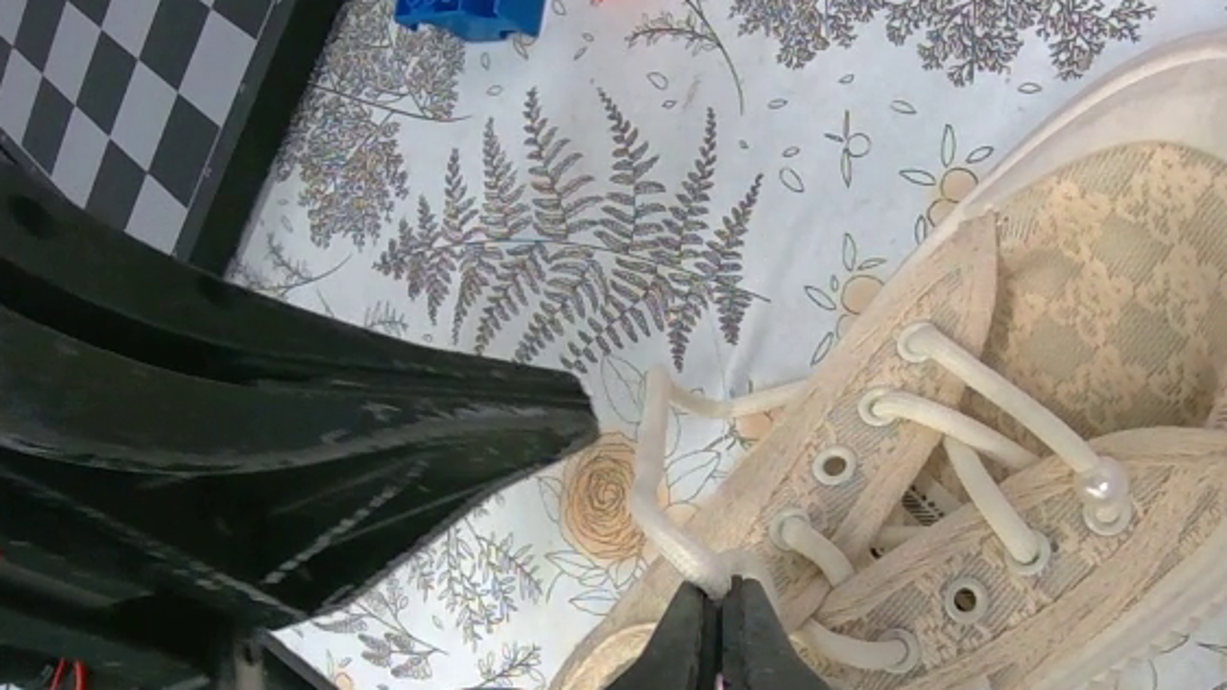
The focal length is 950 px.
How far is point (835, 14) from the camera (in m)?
0.26
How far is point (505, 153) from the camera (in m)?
0.32
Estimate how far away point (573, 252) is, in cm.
30.4
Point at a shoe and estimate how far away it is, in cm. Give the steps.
Position in the image: (1171, 256)
Opposite edges: (882, 288), (1126, 661)
Span in pixels = √((1126 − 882)² + (661 − 288)²) = 446 px
Physical span ≈ 9.1 cm
Distance = focal length × physical span / span in pixels = 950 × 9.1 / 446 = 19.4 cm
